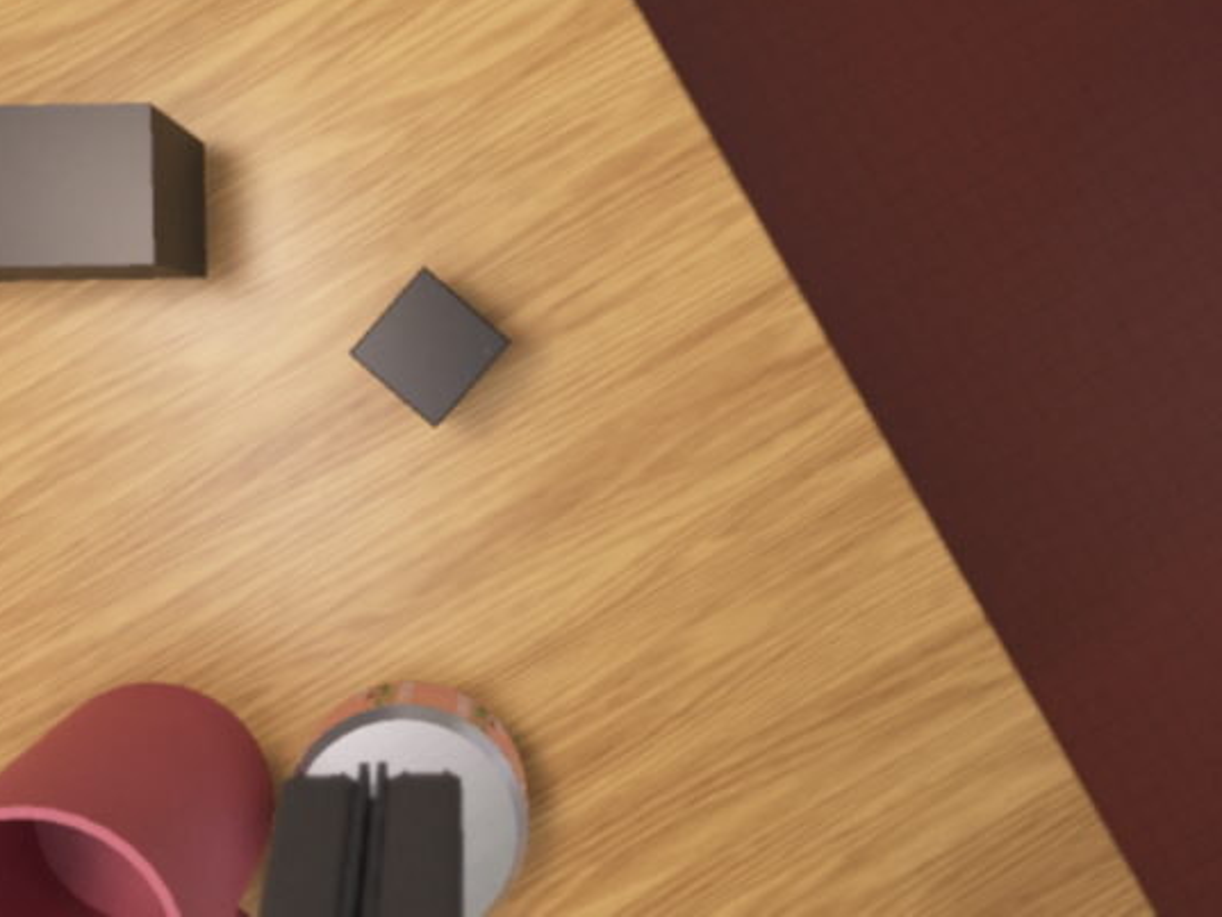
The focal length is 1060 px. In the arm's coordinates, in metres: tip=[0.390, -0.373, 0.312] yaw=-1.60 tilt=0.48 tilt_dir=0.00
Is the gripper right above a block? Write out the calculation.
Block: pixel (428, 347)
Where the gripper would land: (464, 473)
Gap right in the picture ≈ -0.010 m
Gap up in the picture ≈ 0.047 m
Picture right, in the arm's axes = (cos(yaw), sin(yaw)) = (cos(-1.60), sin(-1.60)) = (-0.029, -1.000)
Picture up, in the arm's axes = (-sin(yaw), cos(yaw)) = (1.000, -0.029)
Move = gap right × picture right + gap up × picture up = -0.010 × (-0.029, -1.000) + 0.047 × (1.000, -0.029) = (0.047, 0.009) m
New position = tip + move = (0.390, -0.373) + (0.047, 0.009) = (0.437, -0.364) m
Distance to move = √(0.047² + 0.009²) = 0.048 m
Lined up (within 0.02 m)? 0.048 ≥ 0.02, so no
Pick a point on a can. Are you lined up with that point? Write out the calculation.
Can: pixel (438, 740)
Where the gripper would land: (464, 473)
Gap right in the picture ≈ -0.008 m
Gap up in the picture ≈ -0.086 m
Picture right, in the arm's axes = (cos(yaw), sin(yaw)) = (cos(-1.60), sin(-1.60)) = (-0.029, -1.000)
Picture up, in the arm's axes = (-sin(yaw), cos(yaw)) = (1.000, -0.029)
Move = gap right × picture right + gap up × picture up = -0.008 × (-0.029, -1.000) + (-0.086) × (1.000, -0.029) = (-0.086, 0.010) m
New position = tip + move = (0.390, -0.373) + (-0.086, 0.010) = (0.304, -0.363) m
Distance to move = √((-0.086)² + 0.010²) = 0.087 m
Lined up (within 0.02 m)? 0.087 ≥ 0.02, so no
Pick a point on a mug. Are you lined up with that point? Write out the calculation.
Mug: pixel (121, 788)
Where the gripper would land: (464, 473)
Gap right in the picture ≈ -0.098 m
Gap up in the picture ≈ -0.080 m
Picture right, in the arm's axes = (cos(yaw), sin(yaw)) = (cos(-1.60), sin(-1.60)) = (-0.029, -1.000)
Picture up, in the arm's axes = (-sin(yaw), cos(yaw)) = (1.000, -0.029)
Move = gap right × picture right + gap up × picture up = -0.098 × (-0.029, -1.000) + (-0.080) × (1.000, -0.029) = (-0.077, 0.100) m
New position = tip + move = (0.390, -0.373) + (-0.077, 0.100) = (0.313, -0.273) m
Distance to move = √((-0.077)² + 0.100²) = 0.126 m
Lined up (within 0.02 m)? 0.126 ≥ 0.02, so no
